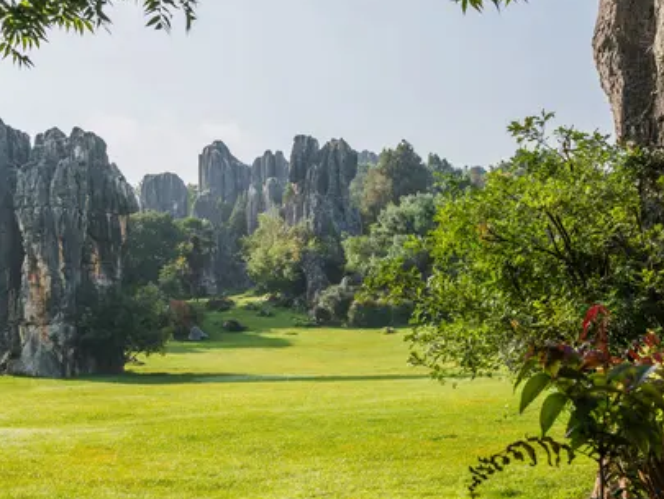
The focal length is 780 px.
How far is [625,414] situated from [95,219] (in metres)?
56.7

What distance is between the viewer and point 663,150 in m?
11.1

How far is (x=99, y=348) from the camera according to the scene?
174ft

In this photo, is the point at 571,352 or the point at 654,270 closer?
the point at 571,352

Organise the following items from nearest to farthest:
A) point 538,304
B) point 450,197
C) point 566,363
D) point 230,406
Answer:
1. point 566,363
2. point 538,304
3. point 450,197
4. point 230,406

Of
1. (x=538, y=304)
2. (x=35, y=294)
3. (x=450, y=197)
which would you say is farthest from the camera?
(x=35, y=294)

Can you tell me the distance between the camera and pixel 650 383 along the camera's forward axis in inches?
123

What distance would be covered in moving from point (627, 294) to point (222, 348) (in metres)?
57.7

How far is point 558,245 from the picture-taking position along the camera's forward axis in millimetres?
10976

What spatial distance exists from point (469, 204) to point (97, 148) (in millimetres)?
51831

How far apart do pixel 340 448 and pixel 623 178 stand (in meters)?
10.9

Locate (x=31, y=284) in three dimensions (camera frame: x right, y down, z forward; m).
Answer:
(-21.33, 2.51, 53.89)

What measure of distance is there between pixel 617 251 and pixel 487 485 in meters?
5.29

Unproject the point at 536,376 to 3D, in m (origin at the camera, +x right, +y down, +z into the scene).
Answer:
(0.76, 0.48, 2.96)

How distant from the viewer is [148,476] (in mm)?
15488

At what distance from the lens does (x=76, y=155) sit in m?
57.0

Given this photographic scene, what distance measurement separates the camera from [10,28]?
24.6ft

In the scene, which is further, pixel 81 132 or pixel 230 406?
pixel 81 132

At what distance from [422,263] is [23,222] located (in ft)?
130

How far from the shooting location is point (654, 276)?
1024 cm

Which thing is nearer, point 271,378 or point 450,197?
point 450,197

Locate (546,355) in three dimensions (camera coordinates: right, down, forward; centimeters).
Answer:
(87, 43, 321)

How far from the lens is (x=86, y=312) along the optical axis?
52.4 meters
